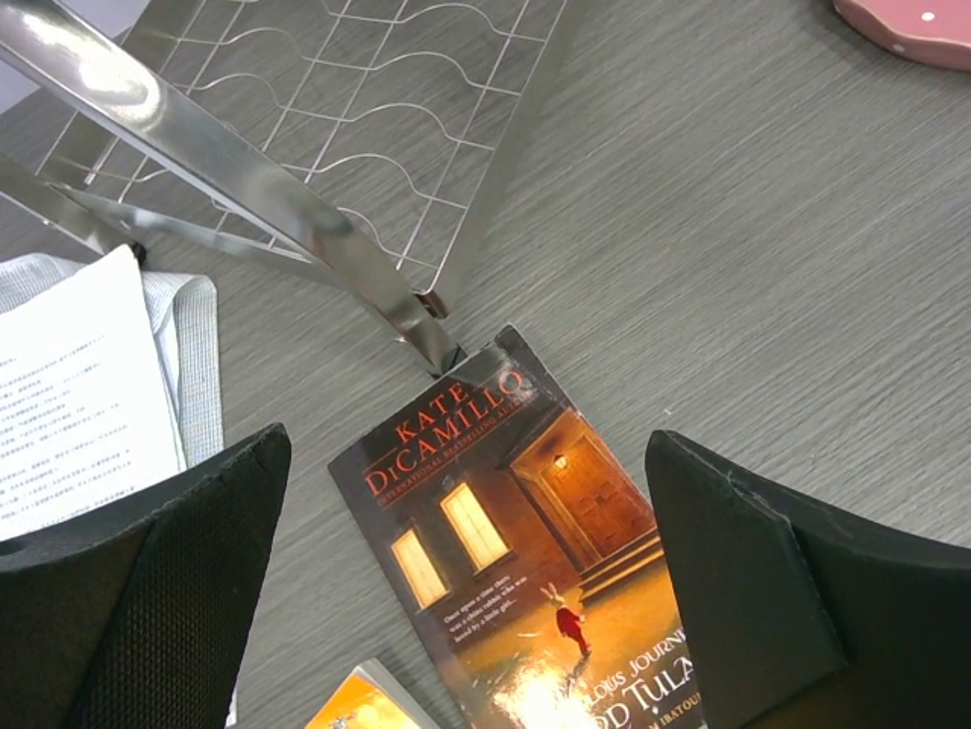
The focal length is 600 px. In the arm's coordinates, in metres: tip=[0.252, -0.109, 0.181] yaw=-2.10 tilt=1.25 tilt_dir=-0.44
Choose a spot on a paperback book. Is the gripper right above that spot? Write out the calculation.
Paperback book: at (510, 532)
Where the gripper would land: (552, 512)
Error right in the image ≈ -0.021 m
Error up in the image ≈ -0.009 m
Image right, in the arm's axes = (cos(yaw), sin(yaw)) = (cos(-2.10), sin(-2.10)) = (-0.505, -0.863)
Image up, in the arm's axes = (-sin(yaw), cos(yaw)) = (0.863, -0.505)
Move = error right × image right + error up × image up = -0.021 × (-0.505, -0.863) + (-0.009) × (0.863, -0.505) = (0.003, 0.023) m
Goal = tip + move = (0.252, -0.109) + (0.003, 0.023) = (0.255, -0.086) m
Length of the move = √(0.003² + 0.023²) = 0.023 m
Lined up (within 0.02 m)? 0.023 ≥ 0.02, so no
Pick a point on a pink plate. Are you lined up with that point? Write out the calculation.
Pink plate: at (929, 31)
Where the gripper would land: (552, 512)
Error right in the image ≈ 0.218 m
Error up in the image ≈ 0.251 m
Image right, in the arm's axes = (cos(yaw), sin(yaw)) = (cos(-2.10), sin(-2.10)) = (-0.505, -0.863)
Image up, in the arm's axes = (-sin(yaw), cos(yaw)) = (0.863, -0.505)
Move = error right × image right + error up × image up = 0.218 × (-0.505, -0.863) + 0.251 × (0.863, -0.505) = (0.107, -0.315) m
Goal = tip + move = (0.252, -0.109) + (0.107, -0.315) = (0.359, -0.424) m
Length of the move = √(0.107² + (-0.315)²) = 0.333 m
Lined up (within 0.02 m)? 0.333 ≥ 0.02, so no
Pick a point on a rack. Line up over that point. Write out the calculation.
Rack: at (392, 110)
Where the gripper would land: (552, 512)
Error right in the image ≈ -0.098 m
Error up in the image ≈ 0.268 m
Image right, in the arm's axes = (cos(yaw), sin(yaw)) = (cos(-2.10), sin(-2.10)) = (-0.505, -0.863)
Image up, in the arm's axes = (-sin(yaw), cos(yaw)) = (0.863, -0.505)
Move = error right × image right + error up × image up = -0.098 × (-0.505, -0.863) + 0.268 × (0.863, -0.505) = (0.281, -0.051) m
Goal = tip + move = (0.252, -0.109) + (0.281, -0.051) = (0.533, -0.160) m
Length of the move = √(0.281² + (-0.051)²) = 0.286 m
Lined up already (within 0.02 m)? 0.286 ≥ 0.02, so no
